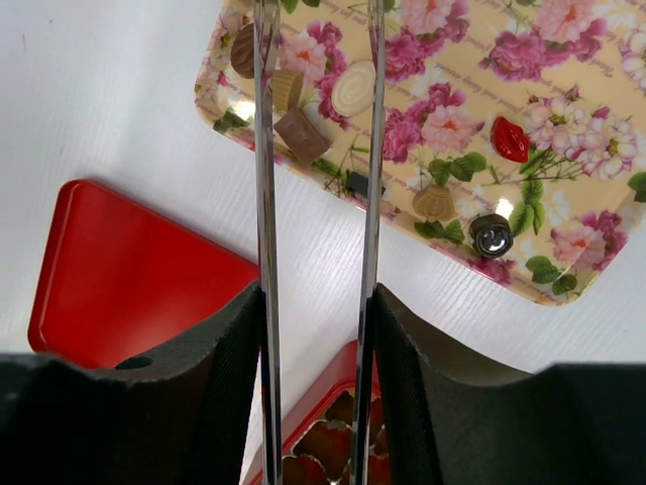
[request] Which side edge, left or right, would the tray at x=471, y=63 leave the frame through if it took the shortest horizontal path out?
[reply] Right
[request] Which side edge of the image, left or right, would the tray at x=471, y=63 reach if pushed sideways along the longest route out?
[reply] Left
